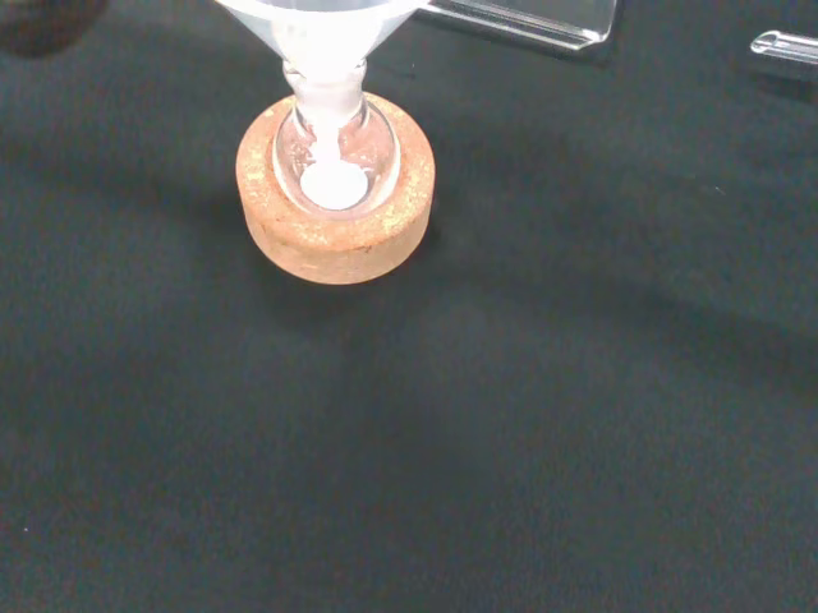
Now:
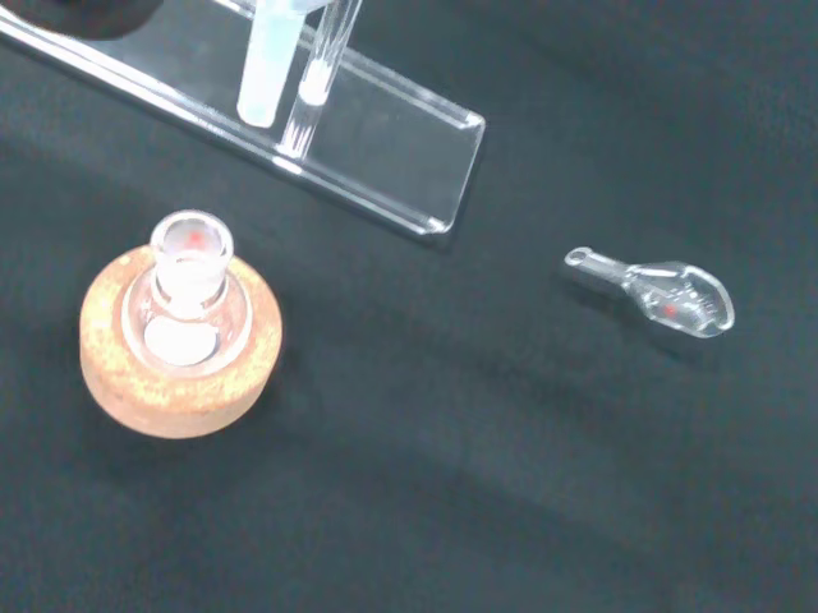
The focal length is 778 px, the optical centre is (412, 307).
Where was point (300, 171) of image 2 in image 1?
[434, 7]
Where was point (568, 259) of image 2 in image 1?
[753, 47]
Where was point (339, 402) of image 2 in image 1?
[507, 235]
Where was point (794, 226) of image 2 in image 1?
out of view
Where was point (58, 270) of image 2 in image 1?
[212, 141]
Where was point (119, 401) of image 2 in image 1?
[285, 249]
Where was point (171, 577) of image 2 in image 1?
[363, 414]
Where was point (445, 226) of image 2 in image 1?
[602, 35]
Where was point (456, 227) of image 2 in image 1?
[615, 35]
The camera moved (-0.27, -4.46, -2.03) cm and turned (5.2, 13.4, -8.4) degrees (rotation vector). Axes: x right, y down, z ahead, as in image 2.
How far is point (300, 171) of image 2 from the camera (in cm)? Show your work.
Same point in image 1: (434, 7)
Lens distortion: small
Corrected for the turn = (434, 7) rotated by (-5.2, -13.4, 8.4) degrees = (291, 75)
Shift in y = 75 - 171 = -96 px
Pixels from centre = 75 - 307 = -232 px
Depth = (focal length * move down - pixels from centre * move ahead) / shift = (778 * (-4.46) - (-232) * (-2.03)) / (-96) = (-3469.88 - 470.96) / (-96) = -3940.84 / (-96) = 41.1 cm
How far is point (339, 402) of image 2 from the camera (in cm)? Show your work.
Same point in image 1: (507, 235)
Lens distortion: small
Corrected for the turn = (507, 235) rotated by (-5.2, -13.4, 8.4) degrees = (329, 307)
Shift in y = 307 - 402 = -95 px
Pixels from centre = 307 - 307 = 0 px
Depth = (focal length * move down - pixels from centre * move ahead) / shift = (778 * (-4.46) - 0 * (-2.03)) / (-95) = (-3469.88 - 0) / (-95) = -3469.88 / (-95) = 36.5 cm
